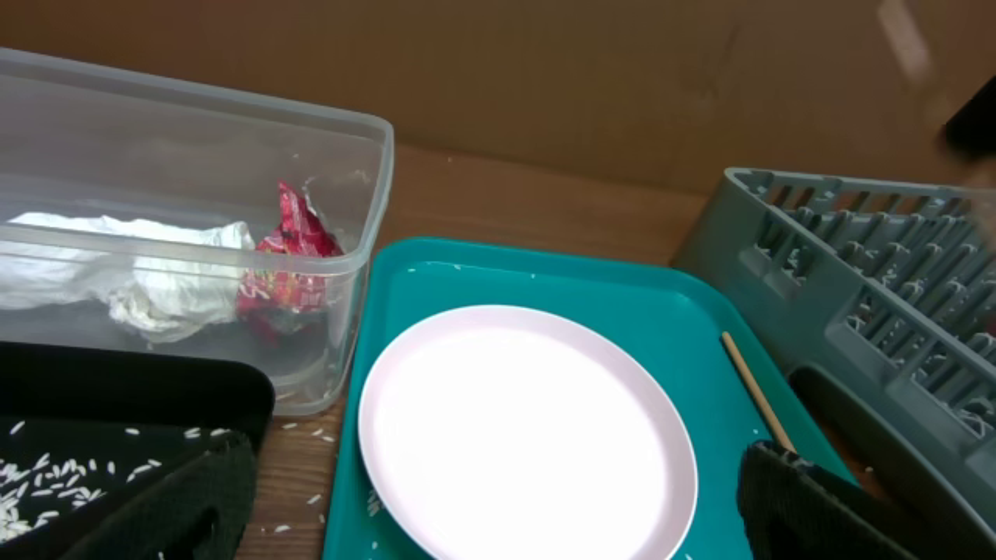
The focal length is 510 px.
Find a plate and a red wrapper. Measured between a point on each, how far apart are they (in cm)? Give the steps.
Plate: pixel (526, 444), depth ≈ 28.4 cm
Red wrapper: pixel (282, 296), depth ≈ 22.8 cm
Difference across the image ≈ 14.2 cm
Depth difference = 28.4 - 22.8 = 5.6 cm
Distance = sqrt(difference across the image^2 + depth difference^2) = sqrt(14.2^2 + 5.6^2) = 15.3 cm
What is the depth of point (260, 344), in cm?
24.4
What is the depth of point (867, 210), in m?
0.55
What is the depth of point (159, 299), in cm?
23.0
